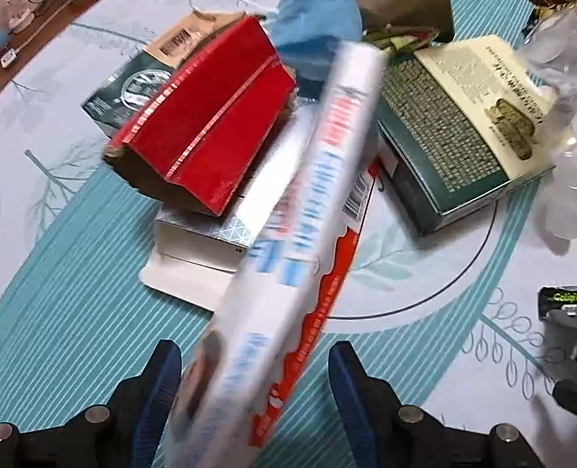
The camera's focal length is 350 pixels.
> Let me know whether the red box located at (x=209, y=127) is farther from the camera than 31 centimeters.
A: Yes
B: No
B
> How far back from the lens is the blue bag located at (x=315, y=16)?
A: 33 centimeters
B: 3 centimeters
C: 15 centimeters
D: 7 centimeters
C
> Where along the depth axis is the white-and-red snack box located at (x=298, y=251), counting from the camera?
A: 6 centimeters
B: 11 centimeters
B
